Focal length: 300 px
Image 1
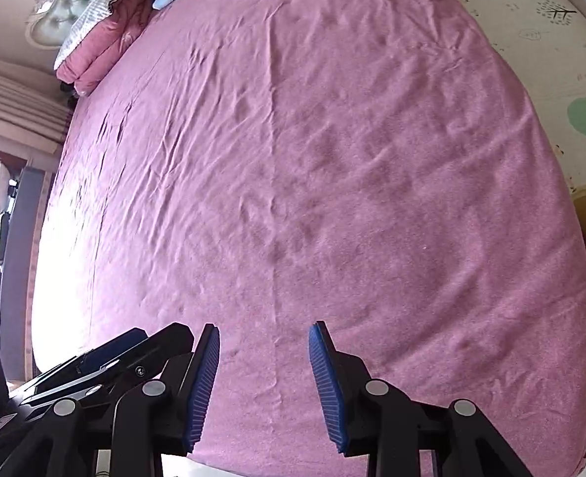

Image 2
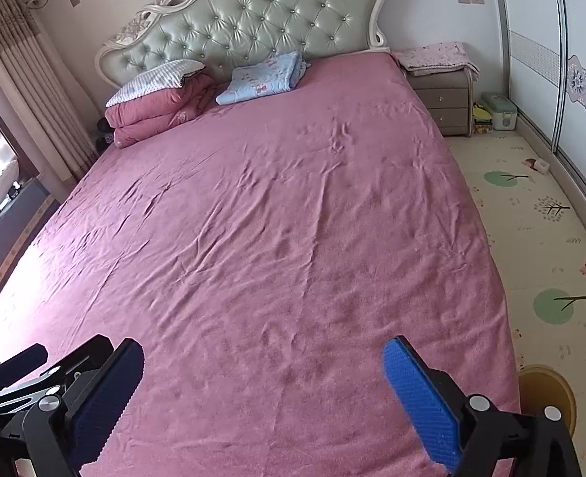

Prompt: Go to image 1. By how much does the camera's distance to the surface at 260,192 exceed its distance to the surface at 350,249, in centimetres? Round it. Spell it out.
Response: Ten centimetres.

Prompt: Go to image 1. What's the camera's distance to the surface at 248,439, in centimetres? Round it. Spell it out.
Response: Thirty-four centimetres.

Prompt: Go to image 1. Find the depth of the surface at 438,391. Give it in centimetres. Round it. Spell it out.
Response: Twenty-five centimetres.

